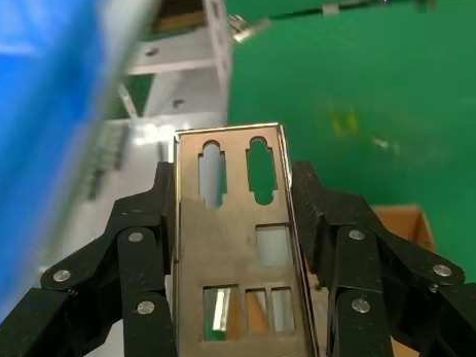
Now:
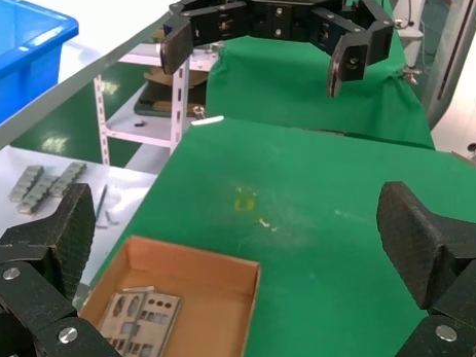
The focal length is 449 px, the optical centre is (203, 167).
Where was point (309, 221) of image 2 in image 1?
[433, 123]
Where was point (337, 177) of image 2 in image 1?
[440, 55]
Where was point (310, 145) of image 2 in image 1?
[388, 24]
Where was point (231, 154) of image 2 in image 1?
[300, 65]
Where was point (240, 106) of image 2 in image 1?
out of view
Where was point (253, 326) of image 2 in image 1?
hidden
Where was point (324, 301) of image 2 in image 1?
out of view
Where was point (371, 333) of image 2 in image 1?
out of view
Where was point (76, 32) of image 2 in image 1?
out of view
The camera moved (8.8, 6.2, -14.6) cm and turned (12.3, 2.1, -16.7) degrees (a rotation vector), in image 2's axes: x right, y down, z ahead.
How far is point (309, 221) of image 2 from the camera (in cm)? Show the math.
Same point in image 1: (433, 123)
Lens distortion: small
Corrected for the turn = (433, 123) rotated by (-12.3, -2.1, 16.7) degrees = (406, 284)
Parallax in x = 406 - 309 = 97 px
Pixels from centre = 406 - 203 = 203 px
Depth = (focal length * move right - pixels from centre * move ahead) / parallax = (449 * 8.8 - 203 * (-14.6)) / 97 = (3951.2 - (-2963.8)) / 97 = 6915 / 97 = 71.3 cm
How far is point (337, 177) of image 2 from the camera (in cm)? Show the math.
Same point in image 1: (440, 55)
Lens distortion: small
Corrected for the turn = (440, 55) rotated by (-12.3, -2.1, 16.7) degrees = (424, 221)
Parallax in x = 424 - 337 = 87 px
Pixels from centre = 424 - 203 = 221 px
Depth = (focal length * move right - pixels from centre * move ahead) / parallax = (449 * 8.8 - 221 * (-14.6)) / 87 = (3951.2 - (-3226.6)) / 87 = 7177.8 / 87 = 82.5 cm
